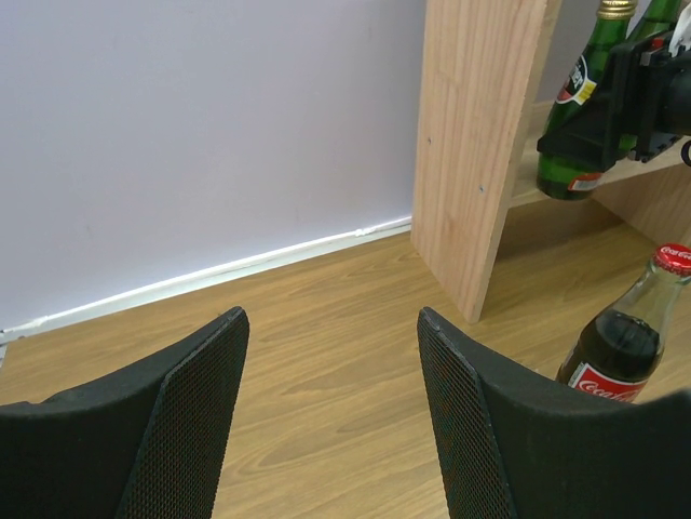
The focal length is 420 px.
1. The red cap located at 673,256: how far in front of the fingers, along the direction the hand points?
10.8 centimeters.
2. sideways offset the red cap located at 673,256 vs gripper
23.1 centimeters to the right.
